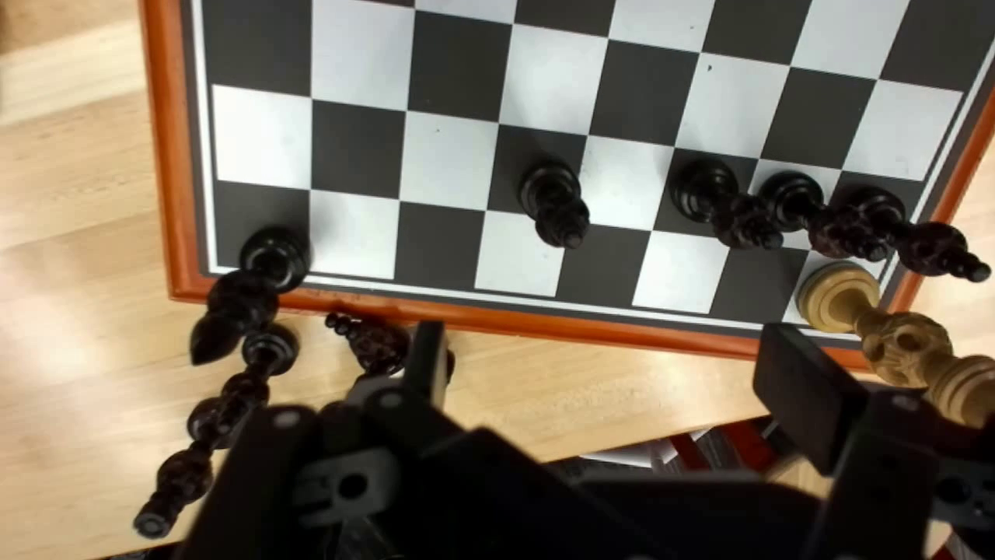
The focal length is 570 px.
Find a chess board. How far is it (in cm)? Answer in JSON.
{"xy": [552, 77], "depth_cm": 23.9}
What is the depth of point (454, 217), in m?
0.264
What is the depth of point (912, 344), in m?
0.232
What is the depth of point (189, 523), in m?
0.361
